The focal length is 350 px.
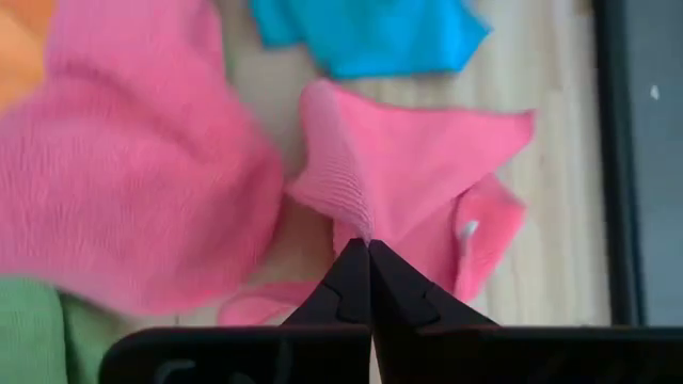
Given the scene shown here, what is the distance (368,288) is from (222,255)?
19.1 cm

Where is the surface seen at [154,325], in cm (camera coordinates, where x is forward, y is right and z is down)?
(24.7, -13.3, 9.4)

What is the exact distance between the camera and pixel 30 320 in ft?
0.668

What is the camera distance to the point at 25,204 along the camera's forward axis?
0.549ft

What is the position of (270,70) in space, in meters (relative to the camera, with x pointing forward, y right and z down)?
(0.275, -0.055, -0.098)

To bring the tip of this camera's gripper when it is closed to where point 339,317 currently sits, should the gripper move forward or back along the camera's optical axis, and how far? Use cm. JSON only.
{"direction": "back", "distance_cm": 4.8}

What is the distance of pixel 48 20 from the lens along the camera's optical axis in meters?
0.234

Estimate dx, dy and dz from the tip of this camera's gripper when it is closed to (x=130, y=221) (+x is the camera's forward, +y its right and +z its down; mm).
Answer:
(85, -128, -4)

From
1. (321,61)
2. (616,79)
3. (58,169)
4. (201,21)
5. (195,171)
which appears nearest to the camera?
(58,169)

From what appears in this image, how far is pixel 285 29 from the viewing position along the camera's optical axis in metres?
0.271

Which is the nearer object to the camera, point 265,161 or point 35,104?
point 35,104

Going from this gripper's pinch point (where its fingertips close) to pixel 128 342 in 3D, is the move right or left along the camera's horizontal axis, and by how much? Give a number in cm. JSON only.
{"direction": "left", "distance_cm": 3.2}

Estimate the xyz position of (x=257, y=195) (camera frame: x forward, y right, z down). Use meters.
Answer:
(0.244, -0.058, 0.001)

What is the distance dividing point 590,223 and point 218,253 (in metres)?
0.336

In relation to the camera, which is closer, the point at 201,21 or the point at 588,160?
the point at 201,21

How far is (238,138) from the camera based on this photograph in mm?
224

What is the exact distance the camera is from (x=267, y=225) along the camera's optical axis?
0.840ft

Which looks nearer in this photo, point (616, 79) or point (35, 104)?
point (35, 104)

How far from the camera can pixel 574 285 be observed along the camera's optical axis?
12.80 inches

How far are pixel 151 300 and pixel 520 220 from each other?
0.974 feet

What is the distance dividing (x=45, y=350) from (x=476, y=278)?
0.308 m

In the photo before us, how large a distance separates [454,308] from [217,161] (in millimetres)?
183

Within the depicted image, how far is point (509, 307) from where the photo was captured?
0.311 meters

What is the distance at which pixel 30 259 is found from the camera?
0.569 ft

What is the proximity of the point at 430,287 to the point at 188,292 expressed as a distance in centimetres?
20.5

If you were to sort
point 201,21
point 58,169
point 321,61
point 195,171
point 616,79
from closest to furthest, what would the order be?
1. point 58,169
2. point 195,171
3. point 201,21
4. point 321,61
5. point 616,79

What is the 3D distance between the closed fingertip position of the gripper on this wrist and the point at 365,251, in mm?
14
